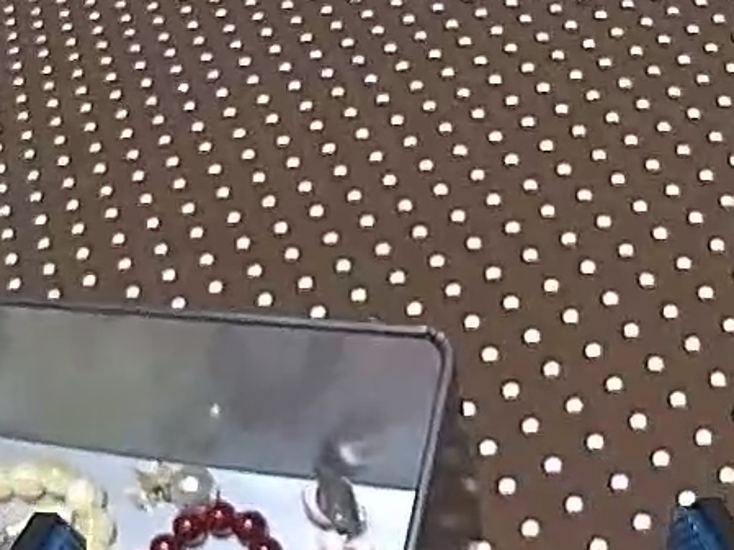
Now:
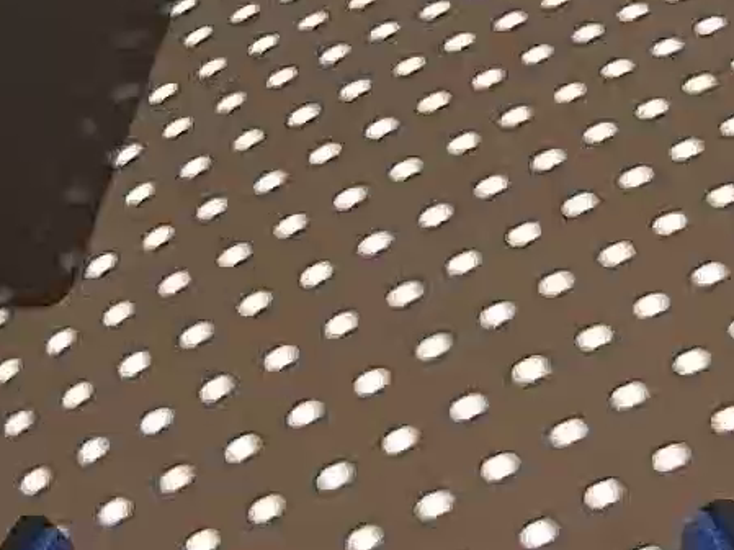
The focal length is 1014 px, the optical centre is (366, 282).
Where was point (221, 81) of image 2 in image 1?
out of view
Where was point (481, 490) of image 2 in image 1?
out of view
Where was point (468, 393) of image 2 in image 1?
out of view
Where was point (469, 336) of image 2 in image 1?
out of view
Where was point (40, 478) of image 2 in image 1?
out of view
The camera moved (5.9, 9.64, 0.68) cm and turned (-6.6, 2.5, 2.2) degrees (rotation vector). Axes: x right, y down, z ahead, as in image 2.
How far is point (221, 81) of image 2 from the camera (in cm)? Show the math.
In image 1: out of view, so can't triangulate
Estimated depth ≈ 21.0 cm
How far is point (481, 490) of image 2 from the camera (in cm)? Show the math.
In image 1: out of view, so can't triangulate
Estimated depth ≈ 15.3 cm
